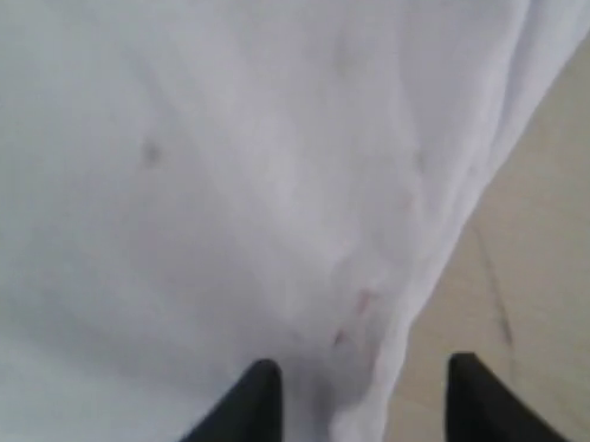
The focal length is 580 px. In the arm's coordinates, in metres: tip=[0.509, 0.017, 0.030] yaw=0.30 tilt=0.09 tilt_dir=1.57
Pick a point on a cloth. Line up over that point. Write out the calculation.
Cloth: pixel (240, 173)
Spot straight below the gripper: (365, 349)
Offset right in the image ~ -0.029 m
Offset up in the image ~ 0.044 m
Image right, in the arm's axes = (cos(yaw), sin(yaw)) = (cos(0.30), sin(0.30)) = (0.955, 0.296)
Image up, in the arm's axes = (-sin(yaw), cos(yaw)) = (-0.296, 0.955)
Move = offset right * image right + offset up * image up = -0.029 * (0.955, 0.296) + 0.044 * (-0.296, 0.955) = (-0.041, 0.033) m
Target = tip + move = (0.509, 0.017) + (-0.041, 0.033) = (0.468, 0.050) m
Length of the move = sqrt((-0.041)**2 + 0.033**2) = 0.053 m
Lined up before the move (within 0.02 m)? 0.053 >= 0.02, so no
